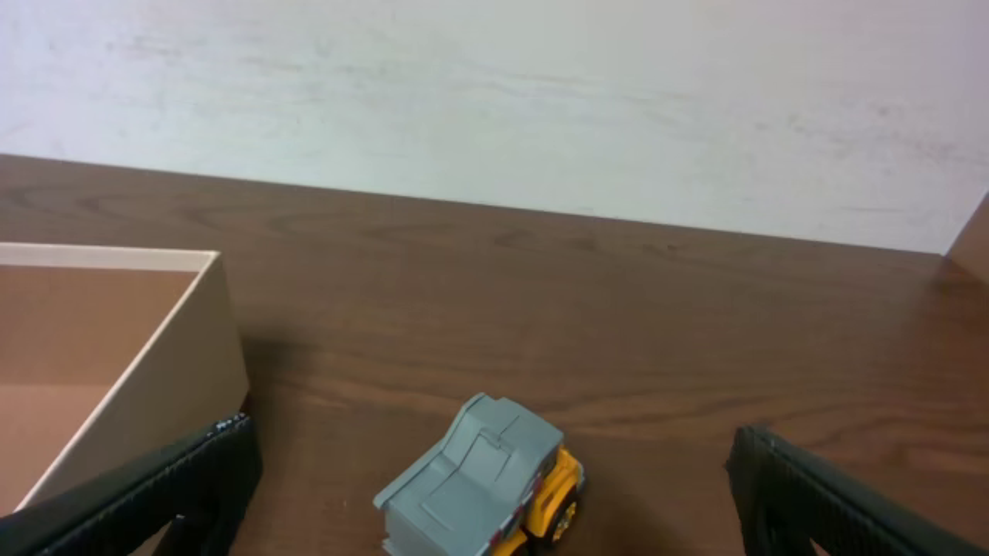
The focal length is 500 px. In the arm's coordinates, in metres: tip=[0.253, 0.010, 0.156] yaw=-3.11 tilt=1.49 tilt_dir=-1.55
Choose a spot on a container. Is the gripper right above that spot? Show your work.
Container: pixel (155, 371)
Spot straight below the gripper: below the image
Offset right in the image ≈ -0.141 m
Offset up in the image ≈ 0.101 m
Image right, in the arm's axes = (cos(yaw), sin(yaw)) = (cos(-3.11), sin(-3.11)) = (-1.000, -0.032)
Image up, in the arm's axes = (-sin(yaw), cos(yaw)) = (0.032, -1.000)
Move = offset right * image right + offset up * image up = -0.141 * (-1.000, -0.032) + 0.101 * (0.032, -1.000) = (0.144, -0.096) m
New position = tip + move = (0.253, 0.010) + (0.144, -0.096) = (0.397, -0.086) m
Distance to move = sqrt(0.144^2 + (-0.096)^2) = 0.173 m
Lined up (within 0.02 m)? 0.173 >= 0.02, so no
